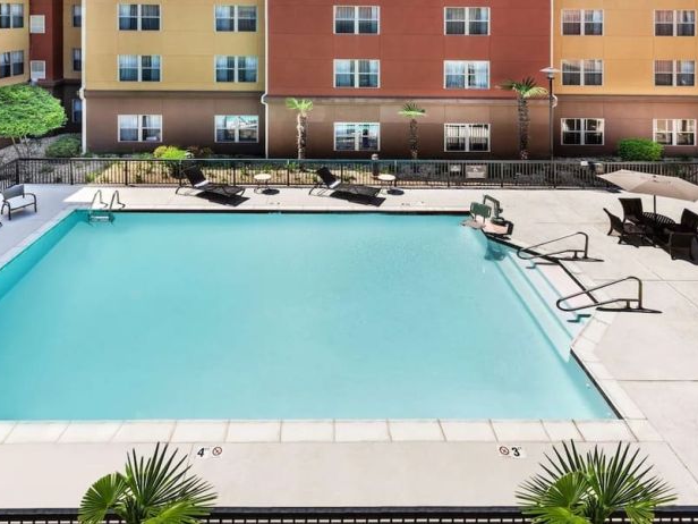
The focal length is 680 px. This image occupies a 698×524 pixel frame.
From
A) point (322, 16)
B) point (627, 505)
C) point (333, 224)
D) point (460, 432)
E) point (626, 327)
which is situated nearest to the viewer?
point (627, 505)

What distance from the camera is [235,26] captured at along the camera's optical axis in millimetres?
36813

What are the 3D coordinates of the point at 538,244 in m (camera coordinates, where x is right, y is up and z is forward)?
(5.56, 0.52, 20.25)

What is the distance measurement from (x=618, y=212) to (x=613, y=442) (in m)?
16.9

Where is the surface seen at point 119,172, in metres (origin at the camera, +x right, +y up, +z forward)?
(-10.02, 3.88, 29.61)

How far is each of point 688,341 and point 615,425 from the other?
4.13m

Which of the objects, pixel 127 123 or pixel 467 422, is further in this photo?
pixel 127 123

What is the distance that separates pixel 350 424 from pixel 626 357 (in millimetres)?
5575

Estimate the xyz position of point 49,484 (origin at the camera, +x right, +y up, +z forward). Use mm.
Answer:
(-3759, -2792, 8486)

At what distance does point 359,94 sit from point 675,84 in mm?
17204

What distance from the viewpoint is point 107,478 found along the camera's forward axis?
17.2 feet

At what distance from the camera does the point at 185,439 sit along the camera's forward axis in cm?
968

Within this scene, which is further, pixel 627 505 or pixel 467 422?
pixel 467 422

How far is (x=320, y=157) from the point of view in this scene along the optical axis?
36.2m

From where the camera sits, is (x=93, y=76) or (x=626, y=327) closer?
(x=626, y=327)

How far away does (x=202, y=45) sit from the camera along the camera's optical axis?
36.8 m

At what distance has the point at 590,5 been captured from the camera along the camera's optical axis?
36.9 m

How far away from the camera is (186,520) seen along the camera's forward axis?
512cm

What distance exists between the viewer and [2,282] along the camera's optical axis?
17201 millimetres

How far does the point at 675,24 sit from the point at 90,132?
3201 centimetres

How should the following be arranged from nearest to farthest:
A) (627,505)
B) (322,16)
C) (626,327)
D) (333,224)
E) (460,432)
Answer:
(627,505)
(460,432)
(626,327)
(333,224)
(322,16)

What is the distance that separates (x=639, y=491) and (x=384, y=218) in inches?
769

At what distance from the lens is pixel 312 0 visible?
3499 centimetres
